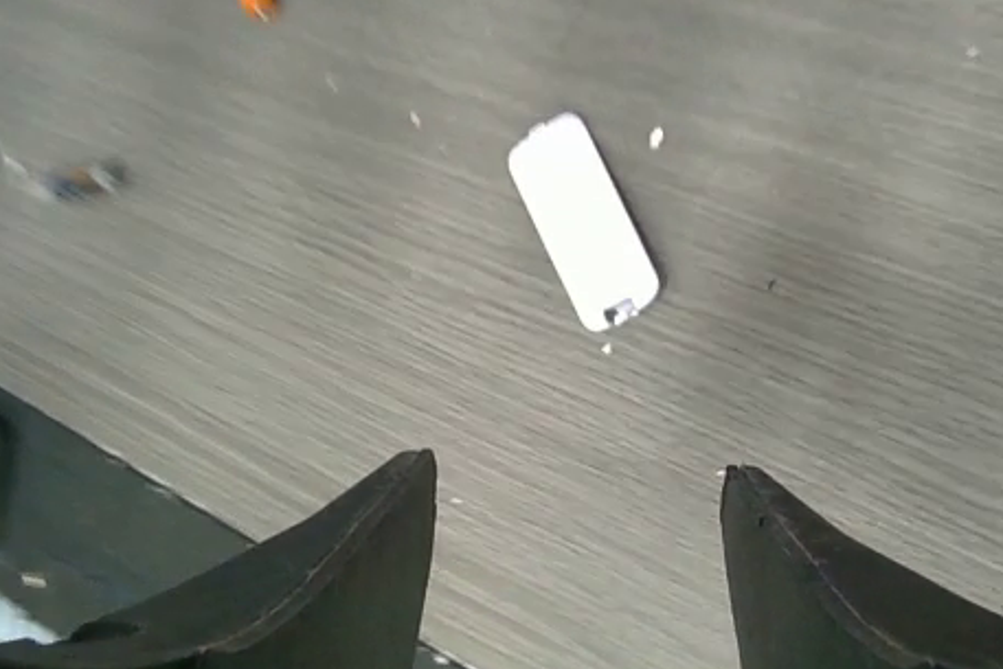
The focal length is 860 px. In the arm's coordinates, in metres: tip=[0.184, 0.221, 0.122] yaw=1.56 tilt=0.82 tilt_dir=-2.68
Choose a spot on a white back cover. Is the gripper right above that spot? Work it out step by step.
White back cover: at (584, 251)
Spot straight below the gripper: (742, 389)
Error right in the picture ≈ -0.046 m
Error up in the picture ≈ 0.038 m
Picture right, in the arm's axes = (cos(yaw), sin(yaw)) = (cos(1.56), sin(1.56)) = (0.011, 1.000)
Picture up, in the arm's axes = (-sin(yaw), cos(yaw)) = (-1.000, 0.011)
Move = error right · picture right + error up · picture up = -0.046 · (0.011, 1.000) + 0.038 · (-1.000, 0.011) = (-0.039, -0.046) m
Goal = tip + move = (0.184, 0.221) + (-0.039, -0.046) = (0.145, 0.175) m
Length of the move = √((-0.039)² + (-0.046)²) = 0.060 m
Lined up (within 0.02 m)? 0.060 ≥ 0.02, so no
